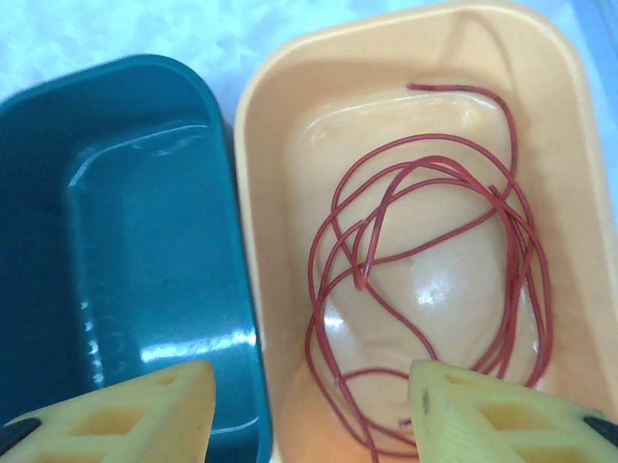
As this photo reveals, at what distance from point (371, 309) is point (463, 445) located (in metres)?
0.173

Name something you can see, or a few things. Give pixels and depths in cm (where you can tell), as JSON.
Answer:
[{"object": "red cable", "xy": [443, 238]}, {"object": "orange bin", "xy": [275, 174], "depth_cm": 22.7}]

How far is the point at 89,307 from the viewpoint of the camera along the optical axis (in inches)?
10.56

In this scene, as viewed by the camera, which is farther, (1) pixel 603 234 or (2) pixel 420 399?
(1) pixel 603 234

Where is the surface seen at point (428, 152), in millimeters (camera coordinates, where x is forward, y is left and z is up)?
(235, -74, 51)

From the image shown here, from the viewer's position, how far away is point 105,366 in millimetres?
264

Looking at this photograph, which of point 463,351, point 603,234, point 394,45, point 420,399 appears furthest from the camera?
point 463,351

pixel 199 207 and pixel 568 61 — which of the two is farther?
pixel 199 207

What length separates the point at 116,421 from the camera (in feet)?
0.234

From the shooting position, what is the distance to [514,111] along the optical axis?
216mm

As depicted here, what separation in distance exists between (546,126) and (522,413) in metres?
0.169

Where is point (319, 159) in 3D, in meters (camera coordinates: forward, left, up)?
(0.246, -0.006, 0.049)

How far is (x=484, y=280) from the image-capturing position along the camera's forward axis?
225mm

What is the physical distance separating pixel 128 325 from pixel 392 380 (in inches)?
7.12

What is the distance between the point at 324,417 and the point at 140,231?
175mm

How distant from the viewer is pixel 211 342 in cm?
25.0

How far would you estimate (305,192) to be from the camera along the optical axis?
0.805ft

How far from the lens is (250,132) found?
0.196m
